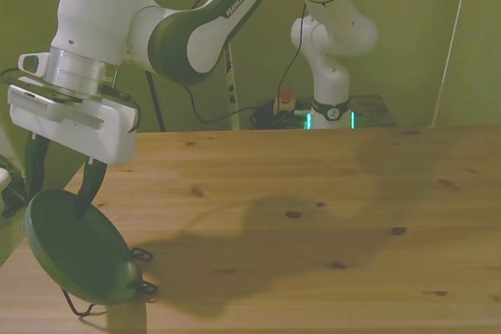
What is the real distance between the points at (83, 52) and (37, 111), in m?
0.12
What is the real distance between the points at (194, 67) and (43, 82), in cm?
20.6
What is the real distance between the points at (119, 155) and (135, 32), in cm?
17.2
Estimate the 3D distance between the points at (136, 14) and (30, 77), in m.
0.17
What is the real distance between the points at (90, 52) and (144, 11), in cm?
10.4
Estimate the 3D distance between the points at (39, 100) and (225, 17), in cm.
28.5
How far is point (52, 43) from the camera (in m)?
0.48
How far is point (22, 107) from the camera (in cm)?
53.6
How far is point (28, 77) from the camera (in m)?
0.52
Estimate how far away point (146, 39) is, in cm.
50.8
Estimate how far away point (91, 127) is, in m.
0.50
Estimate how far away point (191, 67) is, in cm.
50.3
